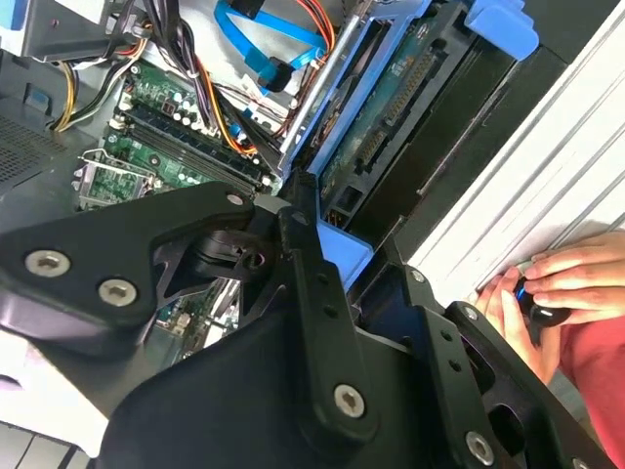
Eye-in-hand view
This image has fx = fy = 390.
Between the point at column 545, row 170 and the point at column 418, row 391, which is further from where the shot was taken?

point at column 545, row 170

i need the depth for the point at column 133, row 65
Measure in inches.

13.4

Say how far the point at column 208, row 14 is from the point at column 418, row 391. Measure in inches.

14.1

